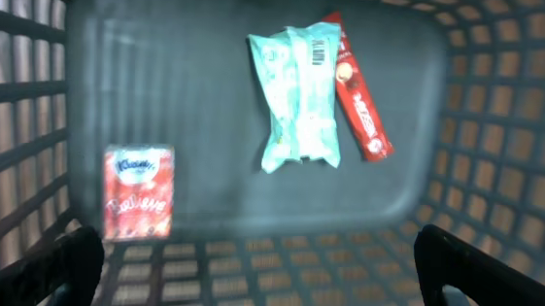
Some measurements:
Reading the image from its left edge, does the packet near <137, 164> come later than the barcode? no
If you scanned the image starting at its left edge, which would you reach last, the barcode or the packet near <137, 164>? the barcode
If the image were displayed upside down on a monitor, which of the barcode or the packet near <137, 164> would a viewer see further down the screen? the barcode
